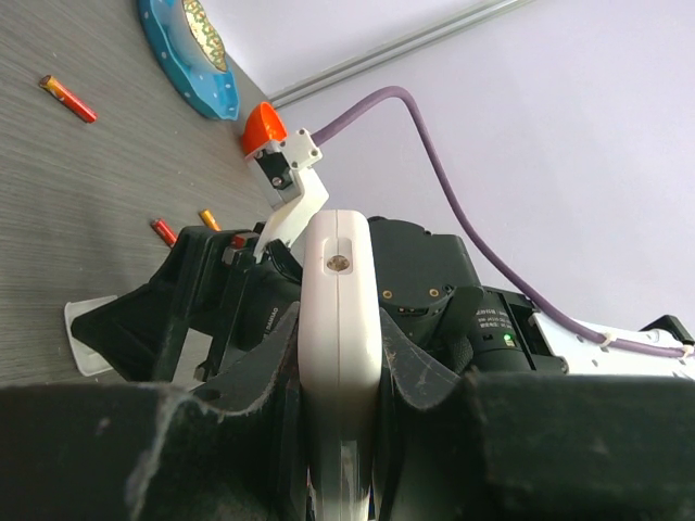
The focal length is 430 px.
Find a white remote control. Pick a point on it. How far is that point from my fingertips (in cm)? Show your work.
Where the fingertips would meet: pixel (338, 315), depth ≈ 14.9 cm
White remote control: pixel (339, 342), depth ≈ 8.7 cm
Ahead = object depth - fingertip depth = 8.7 - 14.9 = -6.2 cm
Right of the fingertips ≈ 0.2 cm
Down from the fingertips ≈ -0.2 cm
Total distance = sqrt(ahead^2 + right^2 + down^2) = sqrt((-6.2)^2 + 0.2^2 + (-0.2)^2) = 6.2 cm
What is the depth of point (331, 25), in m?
0.843
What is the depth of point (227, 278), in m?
0.253
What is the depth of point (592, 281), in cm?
79.8
